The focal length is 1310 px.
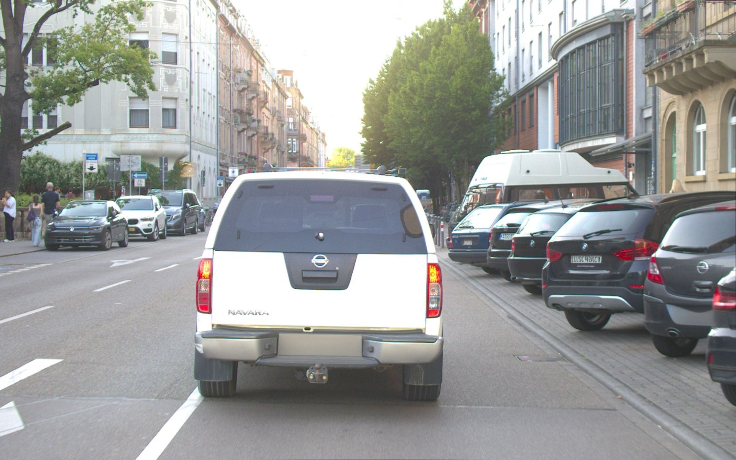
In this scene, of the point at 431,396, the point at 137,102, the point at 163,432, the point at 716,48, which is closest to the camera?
the point at 163,432

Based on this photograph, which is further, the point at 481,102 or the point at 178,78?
the point at 178,78

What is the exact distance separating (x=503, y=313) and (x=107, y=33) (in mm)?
45622

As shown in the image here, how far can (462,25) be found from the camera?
7600 cm

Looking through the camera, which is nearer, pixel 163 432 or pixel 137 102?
pixel 163 432

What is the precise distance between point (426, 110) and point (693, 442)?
6214cm

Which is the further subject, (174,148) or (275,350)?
(174,148)

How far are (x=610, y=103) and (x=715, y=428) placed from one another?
37461 millimetres

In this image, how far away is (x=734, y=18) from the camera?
30.4m

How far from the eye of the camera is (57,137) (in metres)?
60.9

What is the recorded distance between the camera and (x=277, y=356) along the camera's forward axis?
884cm

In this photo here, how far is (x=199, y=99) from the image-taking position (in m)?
77.4

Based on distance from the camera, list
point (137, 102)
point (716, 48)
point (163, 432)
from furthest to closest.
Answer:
1. point (137, 102)
2. point (716, 48)
3. point (163, 432)

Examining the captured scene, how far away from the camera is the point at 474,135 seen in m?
69.1

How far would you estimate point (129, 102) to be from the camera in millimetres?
74793

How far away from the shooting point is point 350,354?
8833 millimetres

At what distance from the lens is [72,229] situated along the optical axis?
1468 inches

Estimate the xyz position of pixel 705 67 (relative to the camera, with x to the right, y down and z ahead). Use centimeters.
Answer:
(785, -361, 3030)

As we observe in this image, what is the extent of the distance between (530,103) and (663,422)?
66.8 metres

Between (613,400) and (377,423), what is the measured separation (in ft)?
8.32

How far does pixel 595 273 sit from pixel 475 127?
55.8 m

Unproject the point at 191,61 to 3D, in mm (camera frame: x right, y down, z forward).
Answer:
(-10034, -9390, 75555)

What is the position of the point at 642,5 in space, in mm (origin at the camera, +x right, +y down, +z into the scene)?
(9177, -7253, 43578)
